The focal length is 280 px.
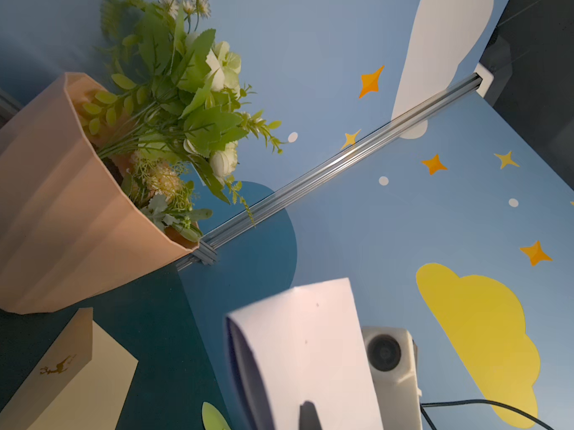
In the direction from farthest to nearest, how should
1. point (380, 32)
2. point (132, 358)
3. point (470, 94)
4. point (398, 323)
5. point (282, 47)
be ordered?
point (470, 94), point (398, 323), point (380, 32), point (282, 47), point (132, 358)

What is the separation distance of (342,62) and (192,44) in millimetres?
339

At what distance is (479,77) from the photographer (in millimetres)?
772

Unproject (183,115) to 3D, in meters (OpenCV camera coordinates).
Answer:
(-0.102, -0.090, 0.294)

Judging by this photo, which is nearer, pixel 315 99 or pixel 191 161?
pixel 191 161

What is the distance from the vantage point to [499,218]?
2.099 feet

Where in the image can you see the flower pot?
[31, 203]

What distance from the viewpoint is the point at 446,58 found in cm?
67.4

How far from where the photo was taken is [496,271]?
597mm

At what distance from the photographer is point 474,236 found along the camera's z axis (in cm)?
63.5

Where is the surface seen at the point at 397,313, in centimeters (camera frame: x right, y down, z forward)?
(24.7, 20.7, 59.9)

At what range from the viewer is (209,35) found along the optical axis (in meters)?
0.279

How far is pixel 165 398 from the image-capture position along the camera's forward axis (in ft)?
1.346

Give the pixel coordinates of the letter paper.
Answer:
(310,356)

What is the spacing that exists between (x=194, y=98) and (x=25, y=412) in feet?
0.992

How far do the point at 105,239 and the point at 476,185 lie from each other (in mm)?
759

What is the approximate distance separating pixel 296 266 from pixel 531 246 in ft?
1.743

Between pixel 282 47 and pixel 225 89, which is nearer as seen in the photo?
pixel 225 89

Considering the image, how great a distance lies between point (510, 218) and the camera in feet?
2.084
